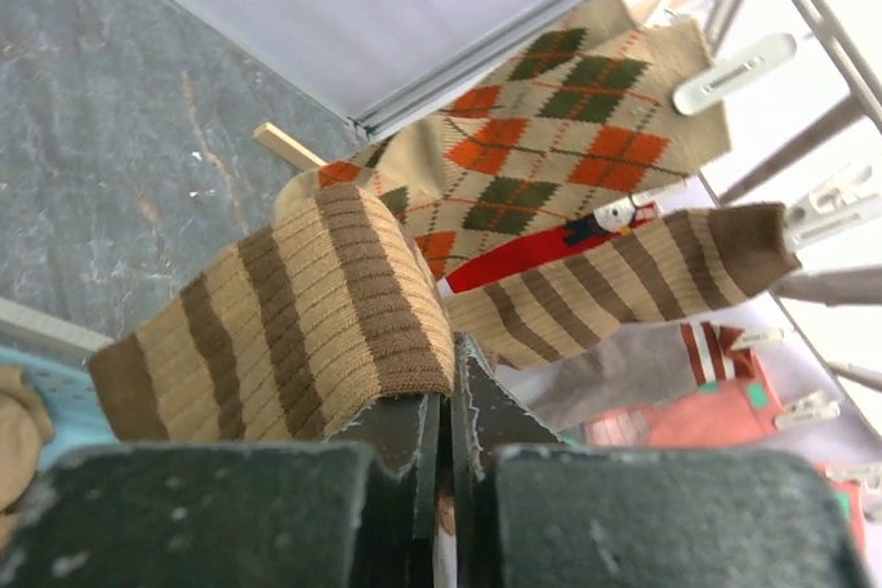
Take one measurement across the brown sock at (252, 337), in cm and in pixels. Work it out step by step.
Physical size ≈ 8.2 cm
Edges: (97, 390), (427, 278)
Size in pixels = √((427 − 97)² + (390 − 278)²) = 348 px
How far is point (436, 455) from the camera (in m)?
0.07
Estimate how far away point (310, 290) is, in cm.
12.1
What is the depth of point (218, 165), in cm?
56.8
